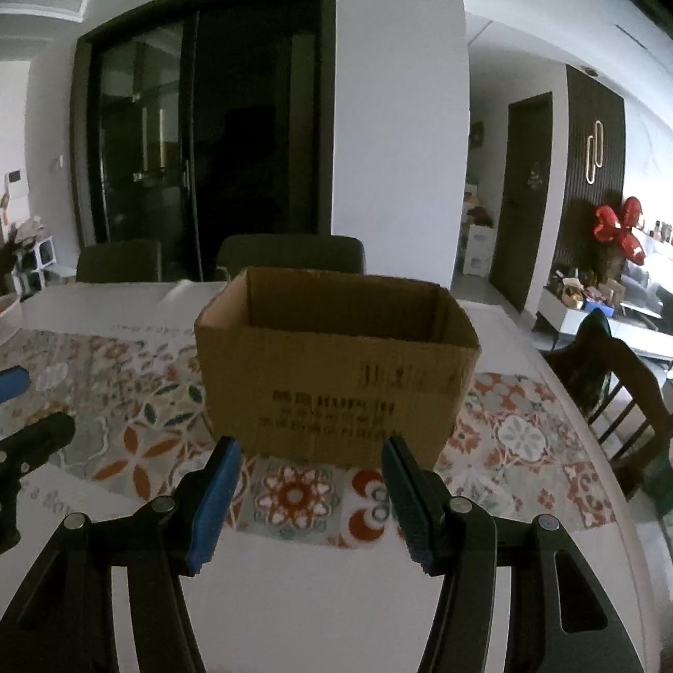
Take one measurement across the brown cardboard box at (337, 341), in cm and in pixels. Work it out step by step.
True size ≈ 20.6 cm
Opposite edges: (325, 463), (344, 273)
Apparent size = √((344 − 325)² + (463 − 273)²) = 191 px
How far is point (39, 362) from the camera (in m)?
0.456
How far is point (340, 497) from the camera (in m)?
0.282
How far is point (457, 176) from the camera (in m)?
1.149
